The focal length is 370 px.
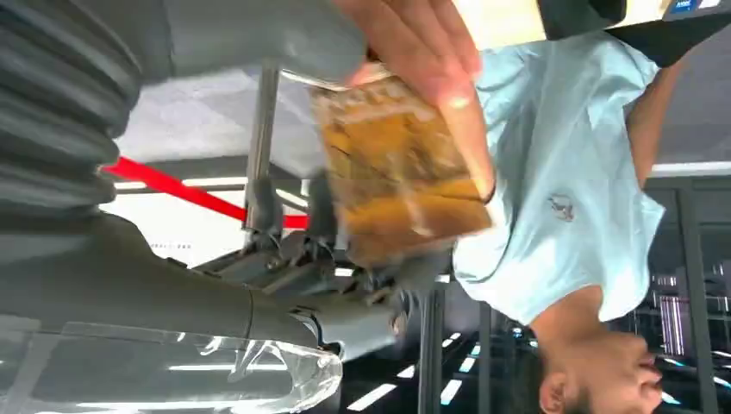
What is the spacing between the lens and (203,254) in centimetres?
313.5

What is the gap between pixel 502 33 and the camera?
481 mm

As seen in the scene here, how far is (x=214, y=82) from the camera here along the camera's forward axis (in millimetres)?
2184

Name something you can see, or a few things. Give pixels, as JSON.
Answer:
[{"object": "card", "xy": [405, 164]}]

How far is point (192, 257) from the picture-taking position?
315.3cm

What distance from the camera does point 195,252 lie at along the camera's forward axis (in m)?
3.155

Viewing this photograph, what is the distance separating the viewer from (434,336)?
3.360m
